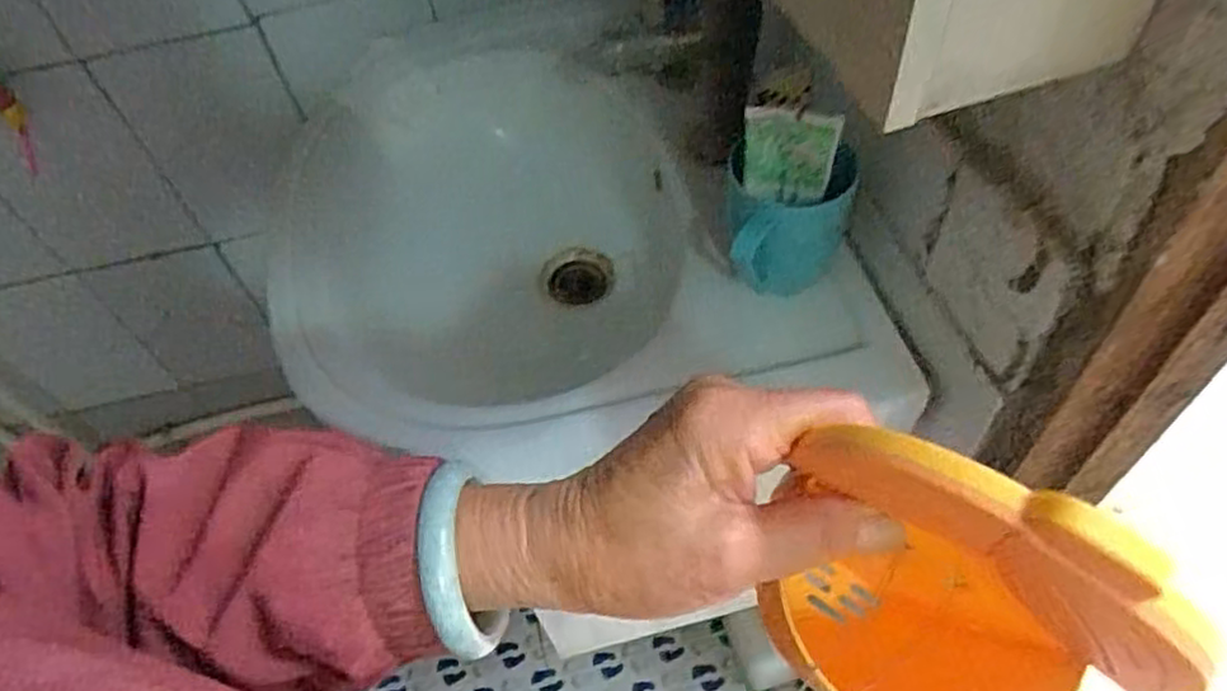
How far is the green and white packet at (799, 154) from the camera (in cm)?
50.4
